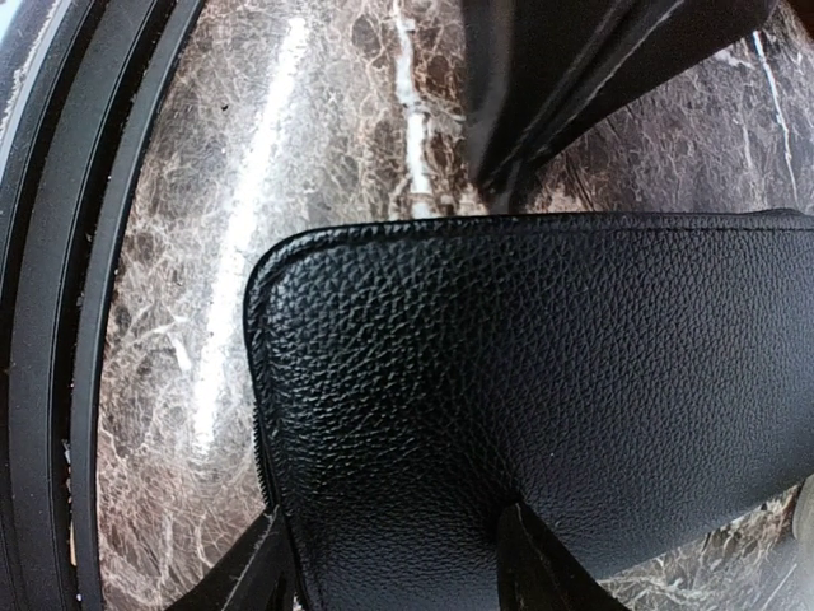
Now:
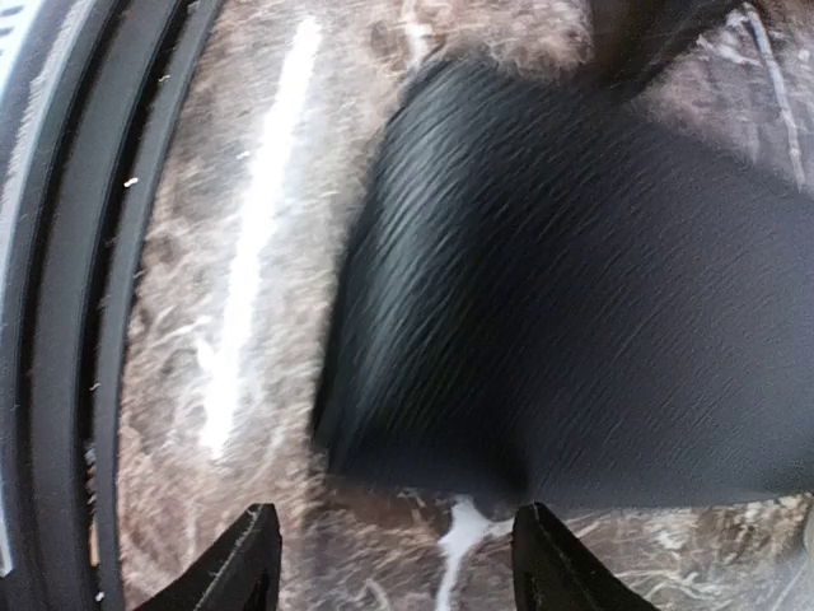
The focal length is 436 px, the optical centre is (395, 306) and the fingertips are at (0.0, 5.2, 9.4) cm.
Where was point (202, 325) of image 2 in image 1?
[179, 324]
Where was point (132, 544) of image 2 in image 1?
[110, 545]
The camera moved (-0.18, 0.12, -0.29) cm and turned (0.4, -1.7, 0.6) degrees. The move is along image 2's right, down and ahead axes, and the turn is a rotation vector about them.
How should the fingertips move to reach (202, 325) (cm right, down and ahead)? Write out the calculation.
Match in image 1: (179, 324)
Lens distortion: too large to triangulate
Depth ~ 11.6 cm
Right of the camera ~ -5.5 cm
Down from the camera ~ 0.5 cm
Offset = (right, down, depth) - fingertips = (-5.5, 0.5, 11.6) - (0.0, 5.2, 9.4) = (-5.5, -4.7, 2.2) cm
Between the fingers? no
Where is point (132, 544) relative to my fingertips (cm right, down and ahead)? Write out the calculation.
Match in image 1: (110, 545)
Lens distortion: too large to triangulate
Depth ~ 11.5 cm
Right of the camera ~ -9.0 cm
Down from the camera ~ 8.1 cm
Offset = (right, down, depth) - fingertips = (-9.0, 8.1, 11.5) - (0.0, 5.2, 9.4) = (-9.0, 2.9, 2.1) cm
Between the fingers? no
